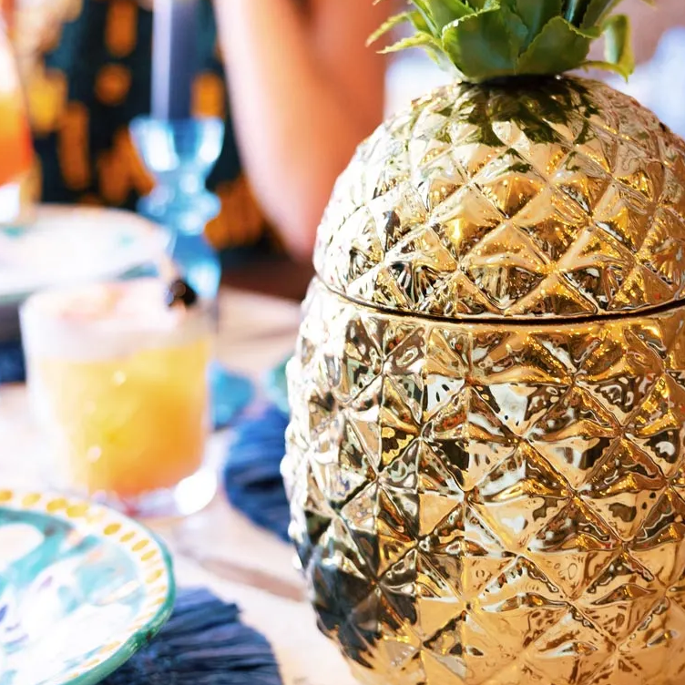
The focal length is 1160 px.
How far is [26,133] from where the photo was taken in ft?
3.42

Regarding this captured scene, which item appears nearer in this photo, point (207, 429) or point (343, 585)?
point (343, 585)

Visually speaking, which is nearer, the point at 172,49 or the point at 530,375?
the point at 530,375

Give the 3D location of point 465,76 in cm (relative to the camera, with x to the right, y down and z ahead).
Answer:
(5, -11, 47)

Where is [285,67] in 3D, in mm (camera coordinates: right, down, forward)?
(-95, -459, 1929)

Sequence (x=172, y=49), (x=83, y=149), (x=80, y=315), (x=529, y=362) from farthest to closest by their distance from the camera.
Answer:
1. (x=83, y=149)
2. (x=172, y=49)
3. (x=80, y=315)
4. (x=529, y=362)

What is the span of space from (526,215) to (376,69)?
1.78 metres

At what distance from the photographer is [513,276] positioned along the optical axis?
0.43 m

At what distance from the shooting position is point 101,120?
2.14 meters

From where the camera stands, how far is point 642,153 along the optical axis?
454mm

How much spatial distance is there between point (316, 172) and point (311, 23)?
0.35m

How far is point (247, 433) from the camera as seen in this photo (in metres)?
0.82

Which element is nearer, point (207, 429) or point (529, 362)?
point (529, 362)

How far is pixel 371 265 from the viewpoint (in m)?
0.45

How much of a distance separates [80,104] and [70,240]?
103 cm

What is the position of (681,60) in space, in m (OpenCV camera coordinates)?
(0.47, -0.39, 1.59)

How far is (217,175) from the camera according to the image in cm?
217

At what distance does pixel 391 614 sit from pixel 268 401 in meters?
0.46

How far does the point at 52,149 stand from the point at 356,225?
1738 mm

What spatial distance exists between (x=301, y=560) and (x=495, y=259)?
17 cm

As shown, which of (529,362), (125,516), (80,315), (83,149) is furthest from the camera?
(83,149)

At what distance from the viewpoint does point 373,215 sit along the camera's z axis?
457 millimetres

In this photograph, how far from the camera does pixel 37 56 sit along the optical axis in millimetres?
2093
